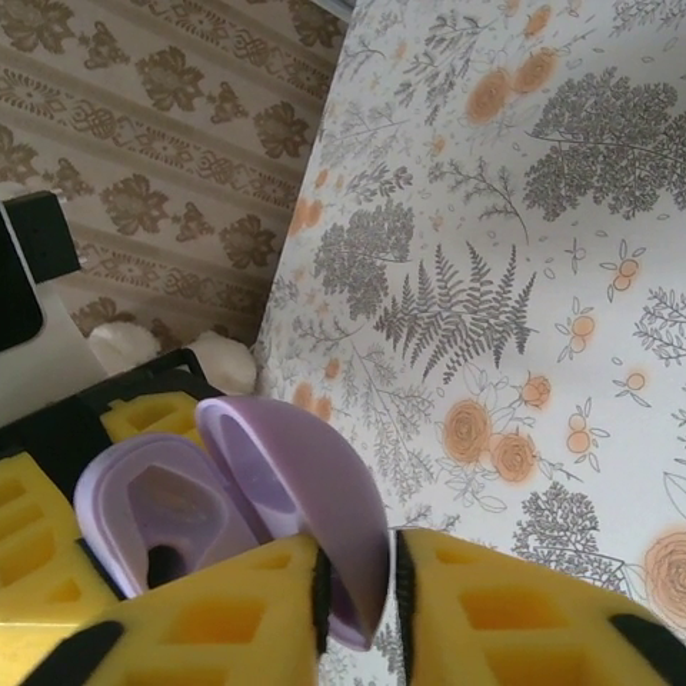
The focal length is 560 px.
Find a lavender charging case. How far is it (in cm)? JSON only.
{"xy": [167, 508], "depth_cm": 9.2}
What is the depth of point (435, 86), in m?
0.457
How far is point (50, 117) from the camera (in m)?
0.559
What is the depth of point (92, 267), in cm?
61.0
